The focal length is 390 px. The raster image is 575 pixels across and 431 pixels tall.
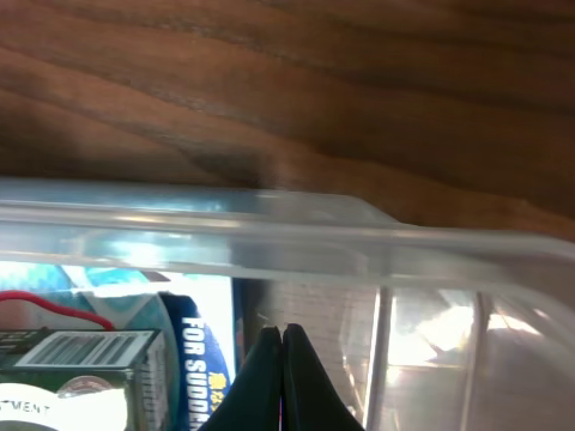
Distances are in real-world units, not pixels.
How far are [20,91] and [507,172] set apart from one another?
0.18 metres

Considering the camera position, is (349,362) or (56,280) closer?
(56,280)

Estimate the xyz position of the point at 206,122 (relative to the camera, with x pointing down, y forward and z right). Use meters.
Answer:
(-0.033, 0.138, -0.029)

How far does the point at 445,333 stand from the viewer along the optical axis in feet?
0.47

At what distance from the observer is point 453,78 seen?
13.2 centimetres

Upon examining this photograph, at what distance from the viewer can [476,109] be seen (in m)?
0.13

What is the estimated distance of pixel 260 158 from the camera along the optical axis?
5.49 inches

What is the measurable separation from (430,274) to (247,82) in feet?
0.30

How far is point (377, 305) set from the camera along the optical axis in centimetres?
14.3

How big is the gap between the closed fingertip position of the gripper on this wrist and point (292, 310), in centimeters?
4.8

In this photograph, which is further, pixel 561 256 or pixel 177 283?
pixel 561 256

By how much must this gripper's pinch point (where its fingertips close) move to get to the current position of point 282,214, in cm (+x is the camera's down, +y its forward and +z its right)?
(-3.5, 4.3, 0.0)

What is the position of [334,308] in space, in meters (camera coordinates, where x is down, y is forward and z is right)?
(0.034, 0.143, 0.017)

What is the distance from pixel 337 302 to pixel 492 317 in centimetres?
5.7

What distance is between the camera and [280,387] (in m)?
0.07

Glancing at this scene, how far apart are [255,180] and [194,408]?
8.0 centimetres

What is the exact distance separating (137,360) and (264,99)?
92 millimetres

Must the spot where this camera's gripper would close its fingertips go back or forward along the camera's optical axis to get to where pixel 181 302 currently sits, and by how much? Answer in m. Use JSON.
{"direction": "forward", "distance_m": 0.024}

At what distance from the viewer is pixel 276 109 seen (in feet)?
0.45

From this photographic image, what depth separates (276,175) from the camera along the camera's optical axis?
140mm

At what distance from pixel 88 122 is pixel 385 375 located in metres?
0.15

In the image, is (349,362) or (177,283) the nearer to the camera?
(177,283)

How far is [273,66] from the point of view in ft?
0.44

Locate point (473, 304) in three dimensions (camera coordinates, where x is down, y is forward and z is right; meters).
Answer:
(0.032, 0.141, 0.067)

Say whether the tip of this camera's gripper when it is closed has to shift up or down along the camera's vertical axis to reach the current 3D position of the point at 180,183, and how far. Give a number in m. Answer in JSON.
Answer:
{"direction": "up", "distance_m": 0.046}
